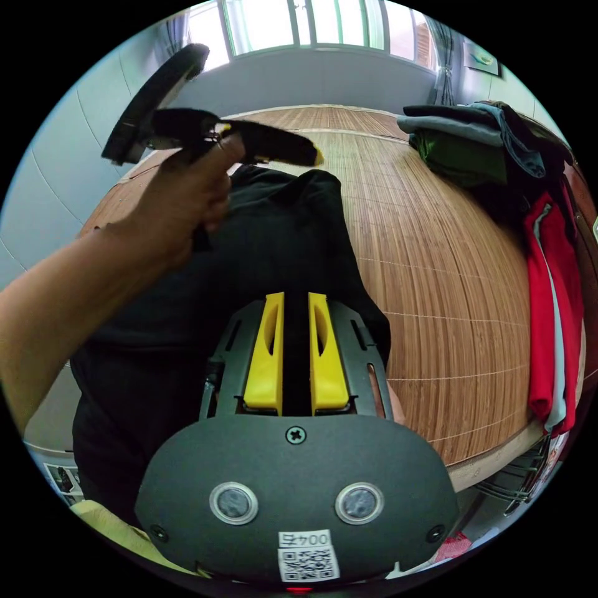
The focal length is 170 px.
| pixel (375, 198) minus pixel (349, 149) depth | -12.9 cm |
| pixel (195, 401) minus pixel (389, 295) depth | -5.9 cm |
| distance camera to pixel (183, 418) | 22.0 cm |
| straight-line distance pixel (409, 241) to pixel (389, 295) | 16.3 cm |
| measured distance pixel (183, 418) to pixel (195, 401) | 4.4 cm |
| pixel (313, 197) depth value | 36.1 cm |
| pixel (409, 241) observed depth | 33.7 cm |
